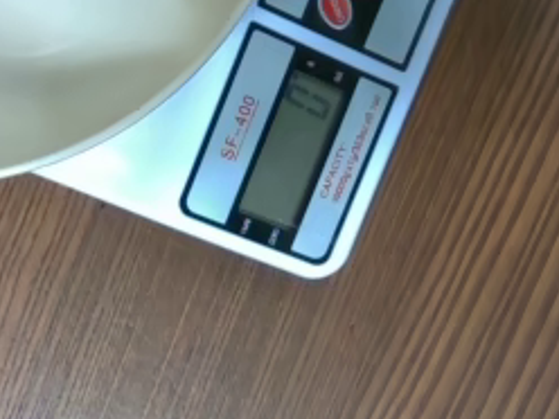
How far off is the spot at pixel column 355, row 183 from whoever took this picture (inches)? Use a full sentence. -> The distance from the camera to the spot at pixel column 355, row 183 is 10.1 inches.
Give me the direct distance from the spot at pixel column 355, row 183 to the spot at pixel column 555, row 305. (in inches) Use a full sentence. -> The straight-line distance between the spot at pixel column 355, row 183 and the spot at pixel column 555, row 305 is 3.7 inches.
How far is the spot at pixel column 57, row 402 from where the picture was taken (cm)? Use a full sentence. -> The spot at pixel column 57, row 402 is at a depth of 27.4 centimeters.
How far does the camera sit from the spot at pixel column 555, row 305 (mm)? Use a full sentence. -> The camera is separated from the spot at pixel column 555, row 305 by 280 millimeters.
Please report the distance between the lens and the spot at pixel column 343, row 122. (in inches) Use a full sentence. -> Seen from the camera, the spot at pixel column 343, row 122 lies at a depth of 10.0 inches.
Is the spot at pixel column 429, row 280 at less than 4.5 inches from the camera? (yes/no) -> no
